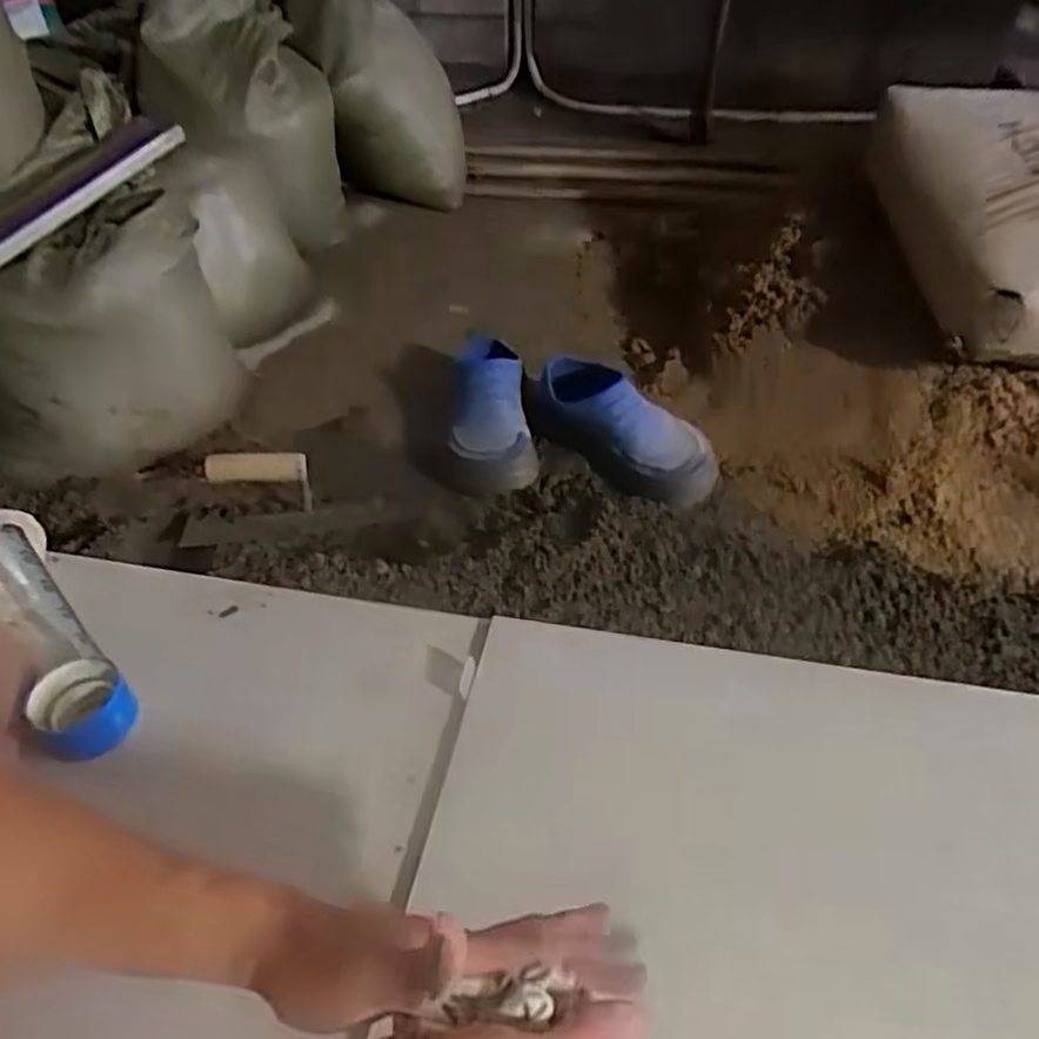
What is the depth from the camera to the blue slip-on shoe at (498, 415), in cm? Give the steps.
Opposite edges: (475, 336), (501, 494)
Physical size parallel to the image plane ≈ 19.8 cm
Size in the image = √((501 − 475)² + (494 − 336)²) = 160 px
Focal length ≈ 810 px
Distance = focal length × physical size ÷ size in the image = 810 × 19.8 ÷ 160 = 100.2 cm
